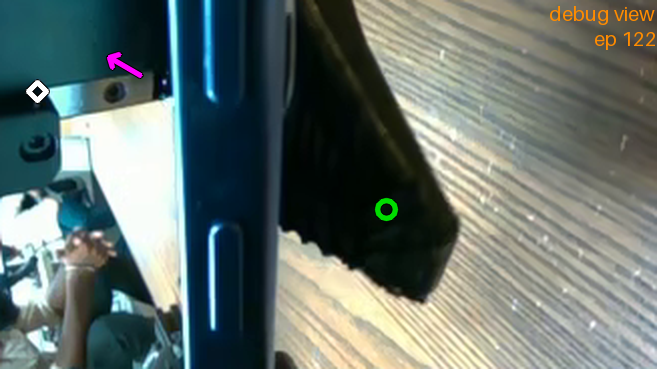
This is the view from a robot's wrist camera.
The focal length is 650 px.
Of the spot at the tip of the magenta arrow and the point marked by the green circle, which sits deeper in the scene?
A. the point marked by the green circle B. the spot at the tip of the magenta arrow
B. the spot at the tip of the magenta arrow

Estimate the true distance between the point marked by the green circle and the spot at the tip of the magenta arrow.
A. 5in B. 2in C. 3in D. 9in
C. 3in

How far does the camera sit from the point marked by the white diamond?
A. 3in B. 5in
B. 5in

